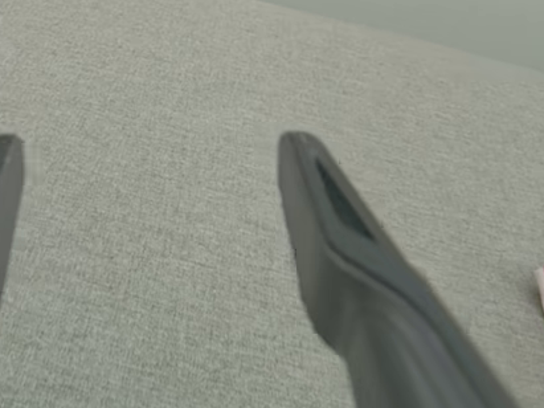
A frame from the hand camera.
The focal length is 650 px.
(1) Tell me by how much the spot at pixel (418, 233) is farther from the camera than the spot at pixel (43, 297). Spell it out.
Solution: eight centimetres
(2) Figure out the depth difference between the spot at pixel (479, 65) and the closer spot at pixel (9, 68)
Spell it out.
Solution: seventeen centimetres
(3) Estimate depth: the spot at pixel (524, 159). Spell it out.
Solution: thirty-nine centimetres
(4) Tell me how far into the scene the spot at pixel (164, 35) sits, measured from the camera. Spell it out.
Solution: forty centimetres
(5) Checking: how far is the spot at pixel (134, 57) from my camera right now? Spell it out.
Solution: thirty-six centimetres
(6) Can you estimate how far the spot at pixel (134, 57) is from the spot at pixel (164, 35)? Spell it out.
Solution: four centimetres
